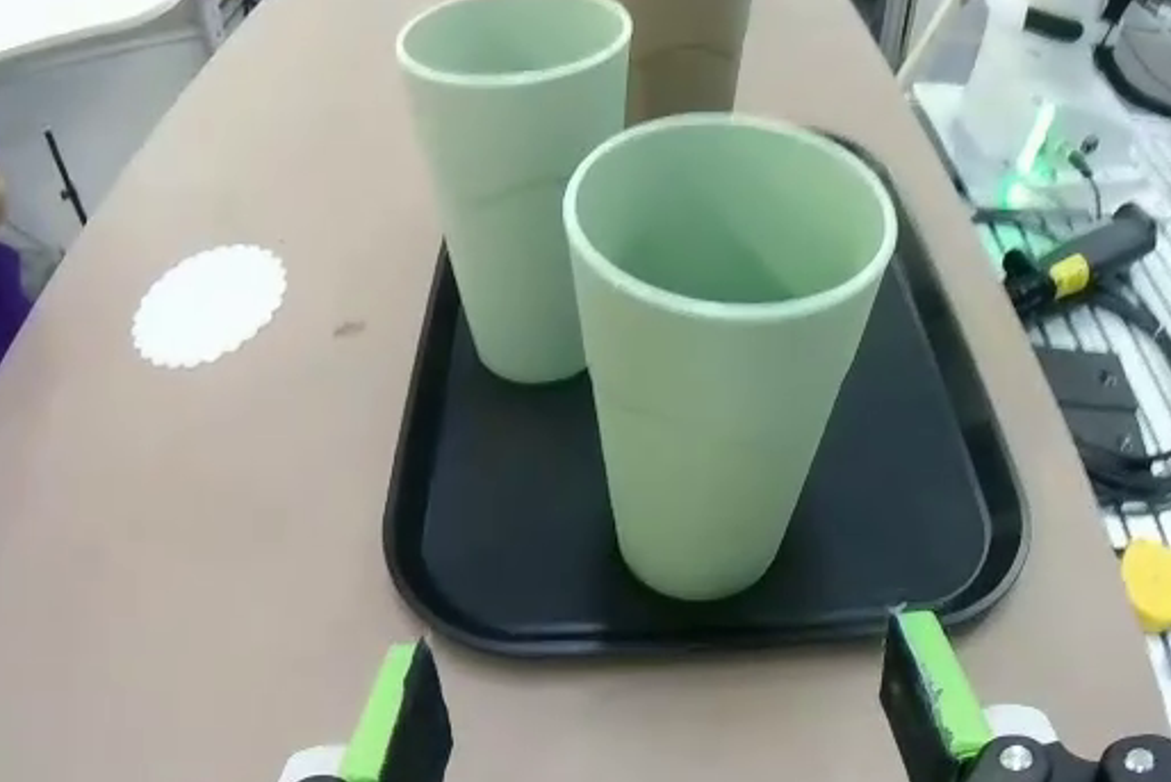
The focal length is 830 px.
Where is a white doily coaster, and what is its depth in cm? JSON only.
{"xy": [219, 295], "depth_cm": 41.4}
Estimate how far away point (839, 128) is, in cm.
54.7
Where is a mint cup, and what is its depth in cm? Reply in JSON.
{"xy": [730, 238], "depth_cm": 26.1}
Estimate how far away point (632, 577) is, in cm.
31.3
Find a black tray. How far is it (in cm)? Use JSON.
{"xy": [497, 516], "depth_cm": 32.8}
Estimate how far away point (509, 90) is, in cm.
25.6
